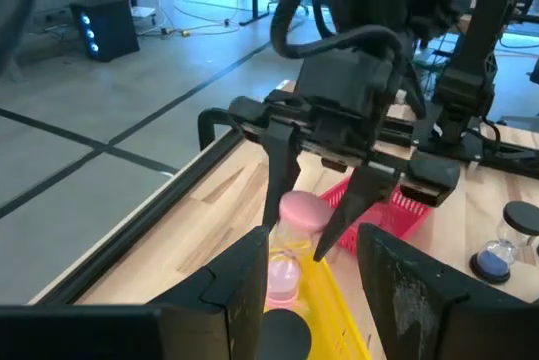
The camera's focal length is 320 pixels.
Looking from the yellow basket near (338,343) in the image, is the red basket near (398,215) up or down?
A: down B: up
B
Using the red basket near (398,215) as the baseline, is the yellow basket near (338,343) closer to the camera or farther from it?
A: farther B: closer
B
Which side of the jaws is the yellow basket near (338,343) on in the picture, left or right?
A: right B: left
A
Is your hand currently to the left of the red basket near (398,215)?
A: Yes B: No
A
